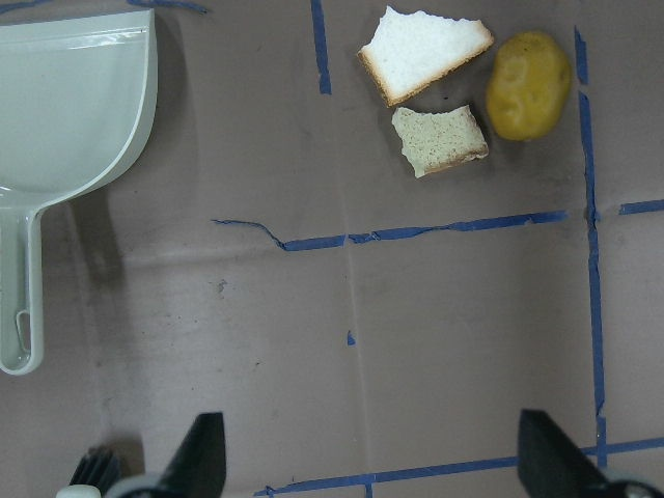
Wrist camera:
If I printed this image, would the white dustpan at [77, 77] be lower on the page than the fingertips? Nope.
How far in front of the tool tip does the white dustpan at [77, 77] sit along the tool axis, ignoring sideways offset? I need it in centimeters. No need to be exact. 29
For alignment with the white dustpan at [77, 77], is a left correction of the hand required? Yep.
